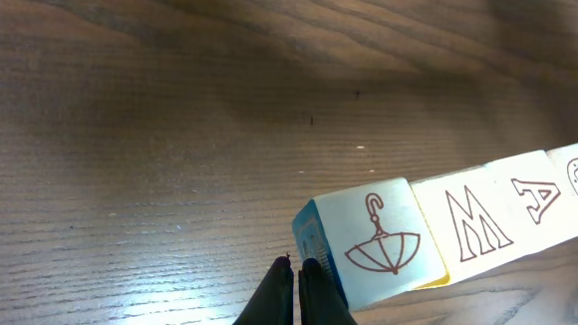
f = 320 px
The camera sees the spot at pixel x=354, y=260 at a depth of 8.6 centimetres.
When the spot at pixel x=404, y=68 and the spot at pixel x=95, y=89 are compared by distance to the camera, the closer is the spot at pixel x=95, y=89.
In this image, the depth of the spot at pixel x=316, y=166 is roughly 19.9 centimetres.
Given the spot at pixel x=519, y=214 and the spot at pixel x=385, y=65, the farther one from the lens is the spot at pixel x=385, y=65.
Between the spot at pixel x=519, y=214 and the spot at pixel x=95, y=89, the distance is 18.6 centimetres.
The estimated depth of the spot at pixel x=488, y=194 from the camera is 10.7 centimetres.
